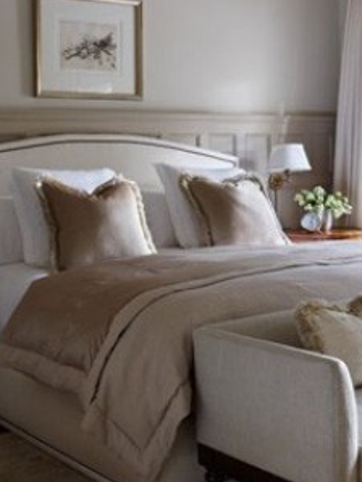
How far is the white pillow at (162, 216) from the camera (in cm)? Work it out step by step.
Opposite edges: (151, 190), (166, 249)
Physical size: about 34.2 cm
Size in the image = sqrt((166 - 151)^2 + (249 - 190)^2) = 61 px
Focal length: about 870 px
Depth = focal length * physical size / size in the image = 870 * 34.2 / 61 = 487.8 cm
